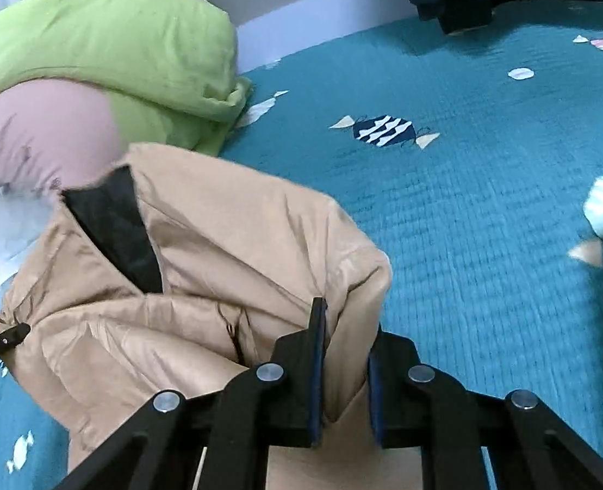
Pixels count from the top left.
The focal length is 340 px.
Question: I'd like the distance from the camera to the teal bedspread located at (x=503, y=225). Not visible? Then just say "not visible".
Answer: Around 0.299 m.

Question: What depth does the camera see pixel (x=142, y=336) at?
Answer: Around 0.195 m.

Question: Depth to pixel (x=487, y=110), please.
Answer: Around 0.405 m.

